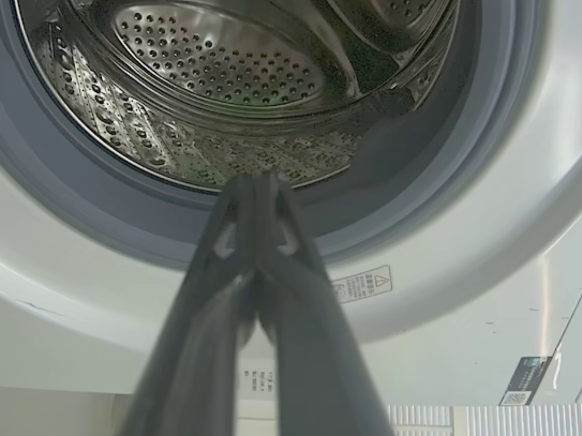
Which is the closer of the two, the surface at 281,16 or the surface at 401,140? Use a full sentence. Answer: Between the surface at 401,140 and the surface at 281,16, the nearer to the camera turns out to be the surface at 401,140.
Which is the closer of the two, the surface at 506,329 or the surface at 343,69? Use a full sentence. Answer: Between the surface at 343,69 and the surface at 506,329, the nearer to the camera turns out to be the surface at 506,329.
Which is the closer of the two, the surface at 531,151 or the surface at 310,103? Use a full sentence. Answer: Between the surface at 310,103 and the surface at 531,151, the nearer to the camera turns out to be the surface at 531,151.
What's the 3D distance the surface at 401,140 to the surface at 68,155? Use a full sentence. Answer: A string stretched from the surface at 401,140 to the surface at 68,155 would measure 9.5 inches.
